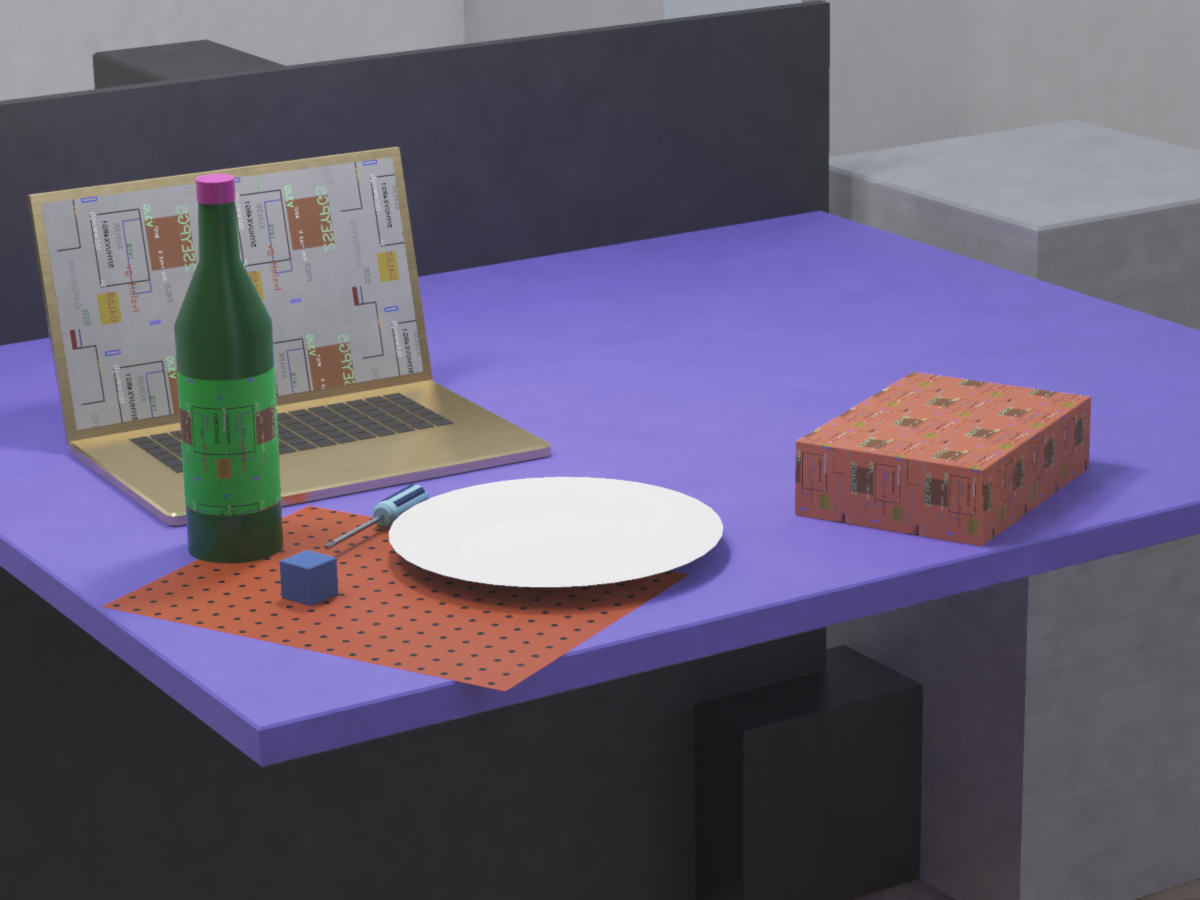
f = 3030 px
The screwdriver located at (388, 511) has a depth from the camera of 2.45 m.
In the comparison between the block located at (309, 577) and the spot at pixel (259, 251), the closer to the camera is the block located at (309, 577).
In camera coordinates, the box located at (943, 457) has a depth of 2.41 m.
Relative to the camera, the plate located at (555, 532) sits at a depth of 2.43 m.
